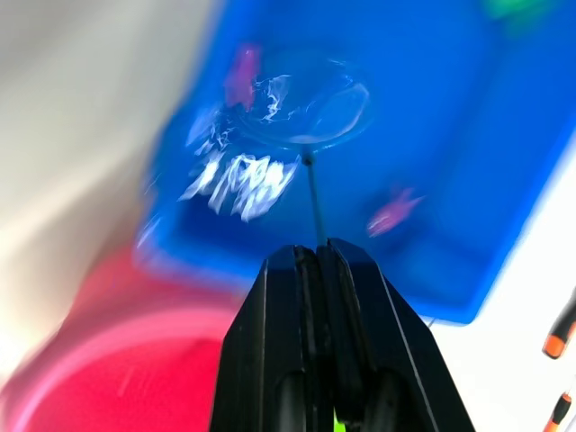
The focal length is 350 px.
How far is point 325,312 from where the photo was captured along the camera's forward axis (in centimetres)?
6.6

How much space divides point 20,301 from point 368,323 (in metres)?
0.19

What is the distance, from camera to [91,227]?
18.1cm

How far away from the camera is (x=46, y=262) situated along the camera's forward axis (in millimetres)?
178

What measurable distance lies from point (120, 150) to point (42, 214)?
0.05 m

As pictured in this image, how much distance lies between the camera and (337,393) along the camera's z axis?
0.06 meters

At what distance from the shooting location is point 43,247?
17.6 cm

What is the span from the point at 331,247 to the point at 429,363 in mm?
32

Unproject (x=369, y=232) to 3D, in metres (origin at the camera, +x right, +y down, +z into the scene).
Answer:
(0.053, 0.012, 0.230)

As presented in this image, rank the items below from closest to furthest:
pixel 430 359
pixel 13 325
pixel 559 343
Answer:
pixel 430 359
pixel 13 325
pixel 559 343

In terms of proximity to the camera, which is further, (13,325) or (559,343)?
(559,343)

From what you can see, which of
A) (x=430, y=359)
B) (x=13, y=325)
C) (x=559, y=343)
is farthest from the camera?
(x=559, y=343)

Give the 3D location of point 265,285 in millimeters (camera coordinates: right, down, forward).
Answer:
(-4, 14, 69)

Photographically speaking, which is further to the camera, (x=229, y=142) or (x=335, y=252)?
(x=229, y=142)

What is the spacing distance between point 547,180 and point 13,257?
288 millimetres

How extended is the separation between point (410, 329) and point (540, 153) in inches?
7.79

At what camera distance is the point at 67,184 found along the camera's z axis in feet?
0.57

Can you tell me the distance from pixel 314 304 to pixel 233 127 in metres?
0.12

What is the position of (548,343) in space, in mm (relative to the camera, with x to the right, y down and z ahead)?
(314, 156, 421)

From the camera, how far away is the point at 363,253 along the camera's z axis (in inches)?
3.02

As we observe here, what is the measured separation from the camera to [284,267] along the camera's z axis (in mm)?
74

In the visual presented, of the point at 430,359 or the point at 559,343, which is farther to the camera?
the point at 559,343

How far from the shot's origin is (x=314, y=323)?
64mm
